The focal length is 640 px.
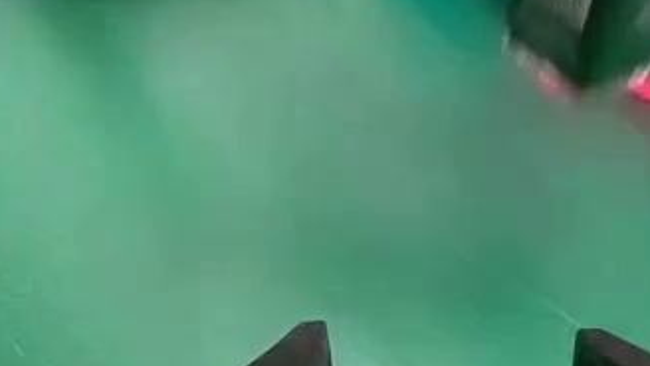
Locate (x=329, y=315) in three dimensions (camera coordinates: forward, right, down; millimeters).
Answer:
(225, 2, 47)

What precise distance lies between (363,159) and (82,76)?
138mm

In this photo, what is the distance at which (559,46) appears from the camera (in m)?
0.185

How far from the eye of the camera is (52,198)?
0.868ft

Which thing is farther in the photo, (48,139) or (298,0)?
(298,0)

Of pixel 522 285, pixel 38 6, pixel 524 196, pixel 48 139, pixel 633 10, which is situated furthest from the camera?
pixel 38 6

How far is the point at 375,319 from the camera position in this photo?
0.223 metres

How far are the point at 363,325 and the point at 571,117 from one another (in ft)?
0.484

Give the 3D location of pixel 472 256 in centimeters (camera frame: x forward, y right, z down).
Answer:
(24.0, 5.6, 2.8)

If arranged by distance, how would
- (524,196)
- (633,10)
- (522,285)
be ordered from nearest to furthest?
(633,10) < (522,285) < (524,196)

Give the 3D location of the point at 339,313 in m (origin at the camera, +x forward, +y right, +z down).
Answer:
(0.226, 0.006, 0.046)

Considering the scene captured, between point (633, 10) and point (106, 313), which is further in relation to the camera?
point (106, 313)

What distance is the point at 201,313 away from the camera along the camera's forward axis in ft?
0.744

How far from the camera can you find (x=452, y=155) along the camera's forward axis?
27.7 cm

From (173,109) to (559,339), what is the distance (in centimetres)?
19.1

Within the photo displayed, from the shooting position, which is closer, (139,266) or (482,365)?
(482,365)

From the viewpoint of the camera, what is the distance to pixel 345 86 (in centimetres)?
30.9

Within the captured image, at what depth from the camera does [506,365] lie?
209mm

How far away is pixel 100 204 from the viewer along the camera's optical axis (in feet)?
0.861

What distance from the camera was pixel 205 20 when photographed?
0.345 metres

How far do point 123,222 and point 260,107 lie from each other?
0.266ft

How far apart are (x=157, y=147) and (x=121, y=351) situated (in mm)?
96

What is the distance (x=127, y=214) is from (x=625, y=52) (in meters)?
0.186
